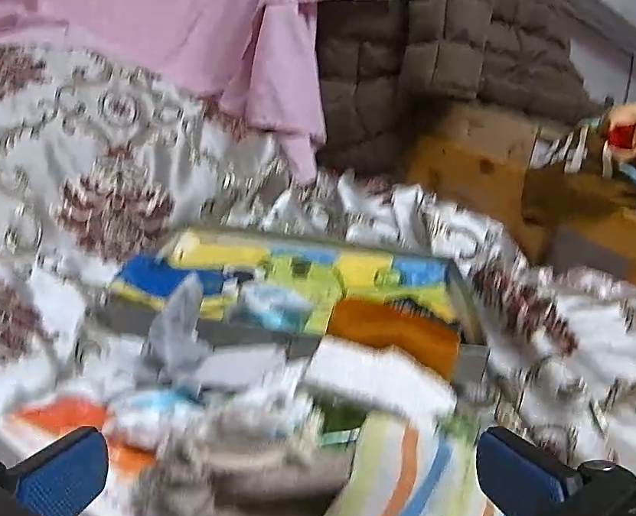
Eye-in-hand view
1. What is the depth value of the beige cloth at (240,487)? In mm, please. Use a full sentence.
The estimated depth of the beige cloth at (240,487) from the camera is 240 mm.
